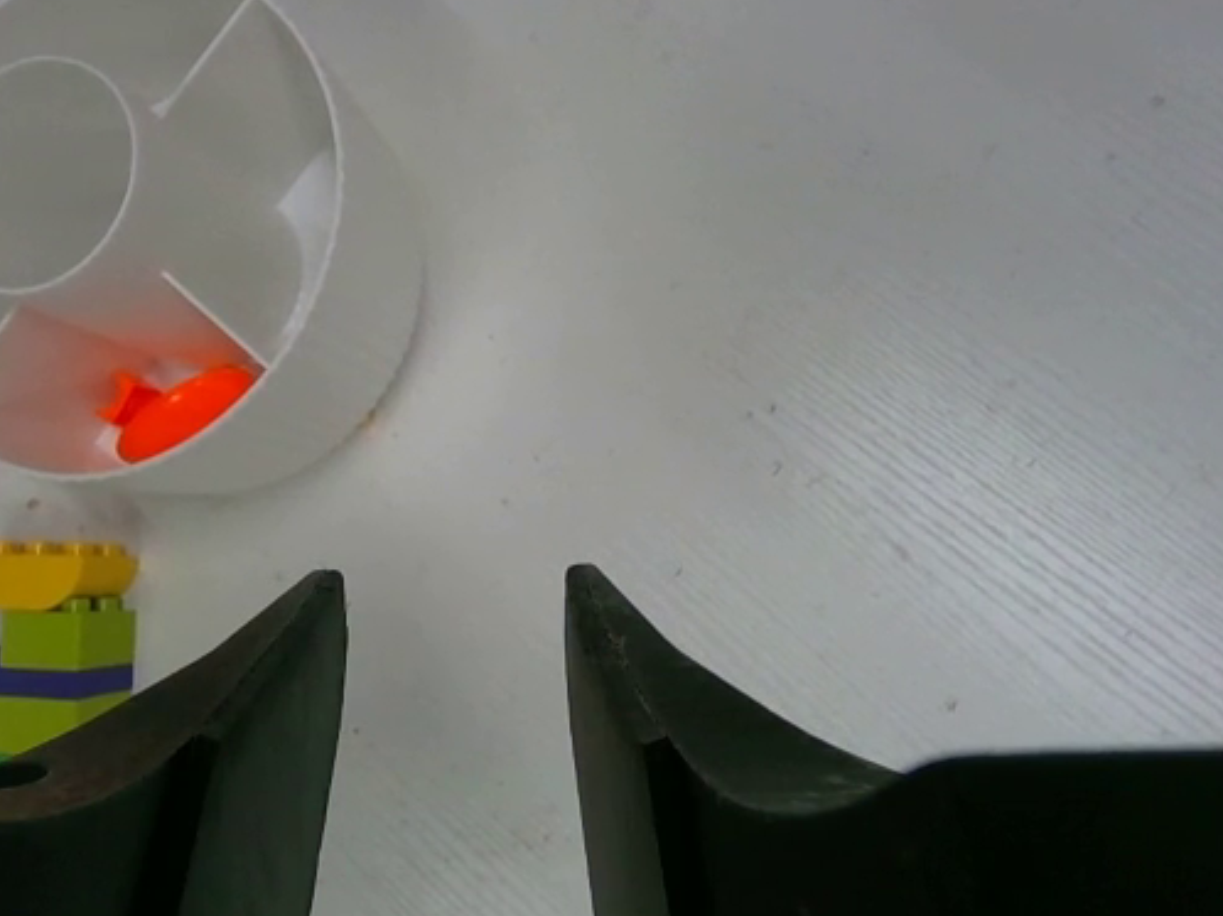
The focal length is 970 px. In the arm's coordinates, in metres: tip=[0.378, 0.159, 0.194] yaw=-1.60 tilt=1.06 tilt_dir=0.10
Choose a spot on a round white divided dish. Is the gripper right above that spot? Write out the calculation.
Round white divided dish: at (148, 173)
Going straight down, the gripper lands at: (596, 611)
Offset right in the image ~ -0.091 m
Offset up in the image ~ 0.104 m
Image right, in the arm's axes = (cos(yaw), sin(yaw)) = (cos(-1.60), sin(-1.60)) = (-0.029, -1.000)
Image up, in the arm's axes = (-sin(yaw), cos(yaw)) = (1.000, -0.029)
Move = offset right * image right + offset up * image up = -0.091 * (-0.029, -1.000) + 0.104 * (1.000, -0.029) = (0.107, 0.088) m
Goal = tip + move = (0.378, 0.159) + (0.107, 0.088) = (0.485, 0.247) m
Length of the move = sqrt(0.107**2 + 0.088**2) = 0.139 m
Lined up (within 0.02 m)? 0.139 >= 0.02, so no
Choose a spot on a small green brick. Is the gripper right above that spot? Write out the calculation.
Small green brick: at (87, 634)
Going straight down, the gripper lands at: (596, 611)
Offset right in the image ~ -0.169 m
Offset up in the image ~ -0.006 m
Image right, in the arm's axes = (cos(yaw), sin(yaw)) = (cos(-1.60), sin(-1.60)) = (-0.029, -1.000)
Image up, in the arm's axes = (-sin(yaw), cos(yaw)) = (1.000, -0.029)
Move = offset right * image right + offset up * image up = -0.169 * (-0.029, -1.000) + (-0.006) * (1.000, -0.029) = (-0.001, 0.169) m
Goal = tip + move = (0.378, 0.159) + (-0.001, 0.169) = (0.377, 0.328) m
Length of the move = sqrt((-0.001)**2 + 0.169**2) = 0.169 m
Lined up (within 0.02 m)? 0.169 >= 0.02, so no
